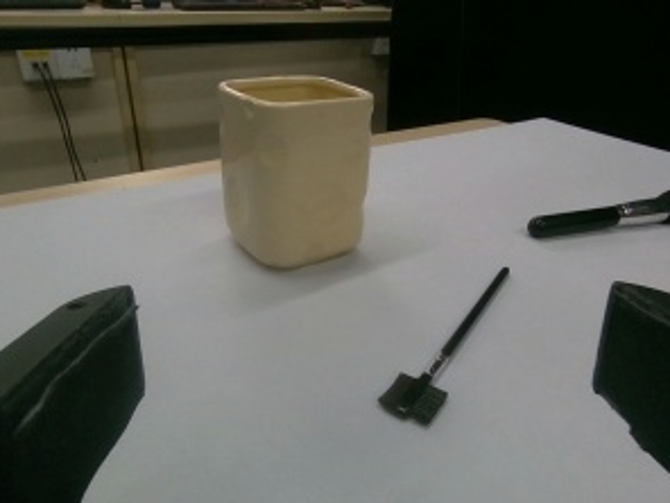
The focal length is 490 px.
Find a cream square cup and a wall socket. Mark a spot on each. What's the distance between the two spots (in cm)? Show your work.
Cream square cup: pixel (293, 118), depth ≈ 27.2 cm
Wall socket: pixel (66, 62), depth ≈ 124.0 cm
Difference in the image plane ≈ 77.2 cm
Depth difference = 124.0 - 27.2 = 96.8 cm
Total distance = sqrt(difference in the image plane^2 + depth difference^2) = sqrt(77.2^2 + 96.8^2) = 123.8 cm
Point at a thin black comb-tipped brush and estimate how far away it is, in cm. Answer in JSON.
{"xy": [413, 399], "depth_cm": 22.7}
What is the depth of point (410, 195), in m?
0.451
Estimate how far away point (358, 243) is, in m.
0.366
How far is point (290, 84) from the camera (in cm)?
34.4
